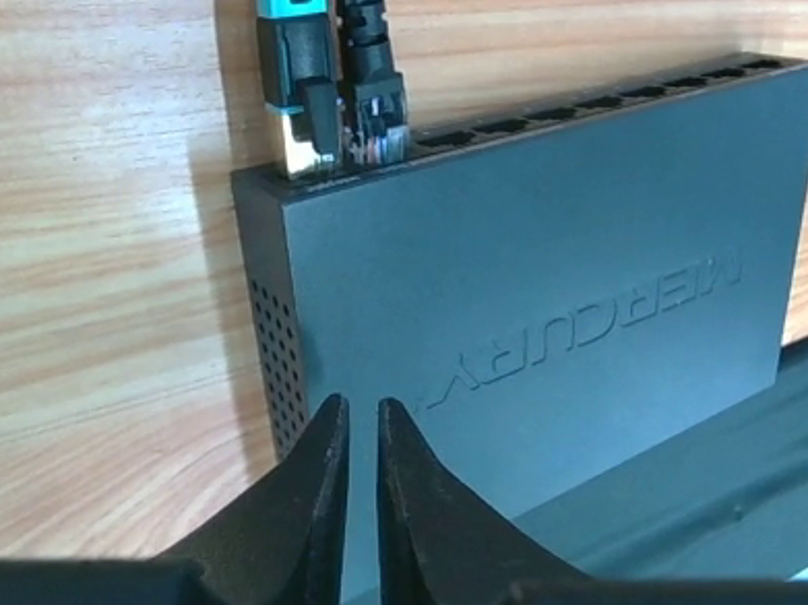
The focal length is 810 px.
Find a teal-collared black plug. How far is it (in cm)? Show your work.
Location: (296, 42)
Opposite edges: (264, 82), (336, 75)
Span in the image = √((336 - 264)² + (82 - 75)²) = 72 px
Real span ≈ 1.3 cm
Distance from the camera = focal length · real span / span in the image = 810 · 1.3 / 72 = 14.6 cm
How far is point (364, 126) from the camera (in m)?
0.155
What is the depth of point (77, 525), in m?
0.171
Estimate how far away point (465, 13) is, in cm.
17.6
